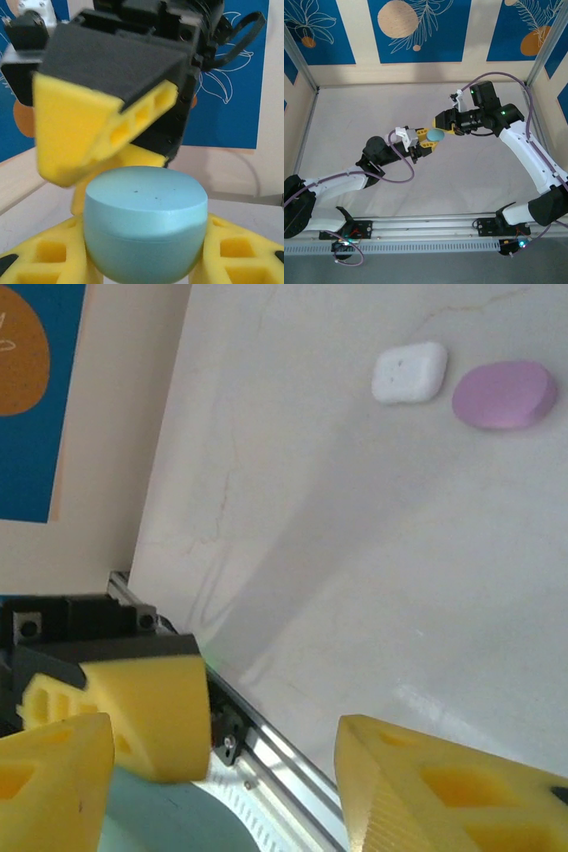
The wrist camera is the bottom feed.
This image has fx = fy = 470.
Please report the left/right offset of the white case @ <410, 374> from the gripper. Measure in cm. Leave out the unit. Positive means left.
-14.6
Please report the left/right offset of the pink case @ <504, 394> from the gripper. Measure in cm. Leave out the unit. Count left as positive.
-18.4
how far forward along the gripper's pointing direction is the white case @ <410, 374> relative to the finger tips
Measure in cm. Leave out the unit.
32.4
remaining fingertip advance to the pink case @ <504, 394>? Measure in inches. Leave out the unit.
10.0
